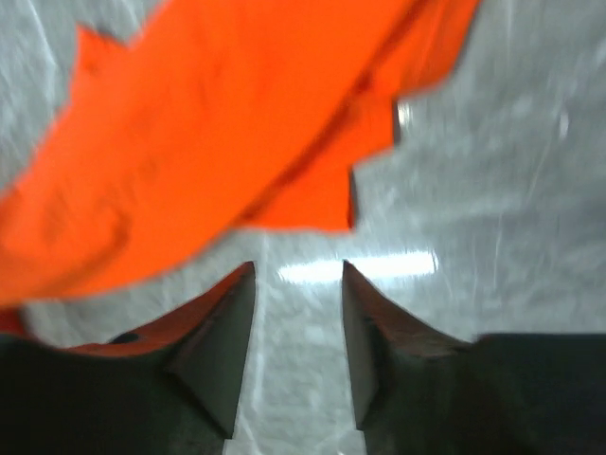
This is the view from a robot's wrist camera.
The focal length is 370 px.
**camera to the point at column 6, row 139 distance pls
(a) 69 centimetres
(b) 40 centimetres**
b

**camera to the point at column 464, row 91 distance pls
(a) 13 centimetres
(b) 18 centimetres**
b

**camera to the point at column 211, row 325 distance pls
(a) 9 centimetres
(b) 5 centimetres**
a

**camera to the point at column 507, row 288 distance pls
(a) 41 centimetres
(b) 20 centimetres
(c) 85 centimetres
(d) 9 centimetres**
b

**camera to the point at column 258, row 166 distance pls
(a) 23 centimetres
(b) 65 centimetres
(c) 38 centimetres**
a

